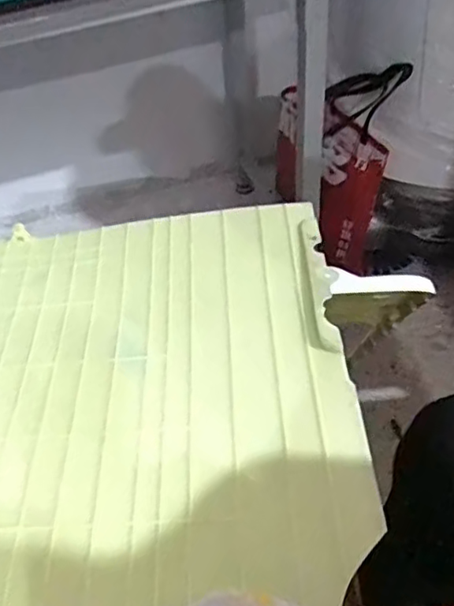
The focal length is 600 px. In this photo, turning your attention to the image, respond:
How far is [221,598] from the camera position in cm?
27.0

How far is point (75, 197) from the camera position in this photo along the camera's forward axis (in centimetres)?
167.1

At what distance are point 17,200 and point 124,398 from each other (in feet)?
4.576

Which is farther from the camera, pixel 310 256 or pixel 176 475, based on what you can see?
pixel 310 256

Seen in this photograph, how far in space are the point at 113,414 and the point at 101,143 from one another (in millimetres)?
1487

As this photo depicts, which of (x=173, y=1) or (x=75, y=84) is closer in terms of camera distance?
(x=173, y=1)

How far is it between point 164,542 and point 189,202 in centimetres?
156.5

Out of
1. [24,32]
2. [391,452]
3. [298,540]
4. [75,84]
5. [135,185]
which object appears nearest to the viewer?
[298,540]

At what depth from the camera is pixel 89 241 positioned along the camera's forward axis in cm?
57.3

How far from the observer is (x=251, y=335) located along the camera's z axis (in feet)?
1.579

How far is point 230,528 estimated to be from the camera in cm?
36.7

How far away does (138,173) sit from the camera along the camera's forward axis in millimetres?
1833

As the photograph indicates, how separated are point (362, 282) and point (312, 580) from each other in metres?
0.431

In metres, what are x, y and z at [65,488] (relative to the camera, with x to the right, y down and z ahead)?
(-0.110, 0.126, 0.397)

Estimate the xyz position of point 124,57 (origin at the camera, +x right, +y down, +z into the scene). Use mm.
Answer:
(-271, -649, 1586)

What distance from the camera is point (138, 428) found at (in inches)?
16.91

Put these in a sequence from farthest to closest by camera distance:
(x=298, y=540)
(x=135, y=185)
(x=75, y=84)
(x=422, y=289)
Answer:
(x=135, y=185)
(x=75, y=84)
(x=422, y=289)
(x=298, y=540)

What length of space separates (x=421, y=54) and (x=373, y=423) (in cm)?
73.1

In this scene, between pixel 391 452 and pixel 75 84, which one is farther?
pixel 75 84

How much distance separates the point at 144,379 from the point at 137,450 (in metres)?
0.062

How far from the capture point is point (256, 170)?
5.749 ft

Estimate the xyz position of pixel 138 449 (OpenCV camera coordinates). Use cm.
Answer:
(-6.3, 10.4, 41.7)

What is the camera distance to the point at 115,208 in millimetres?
1895
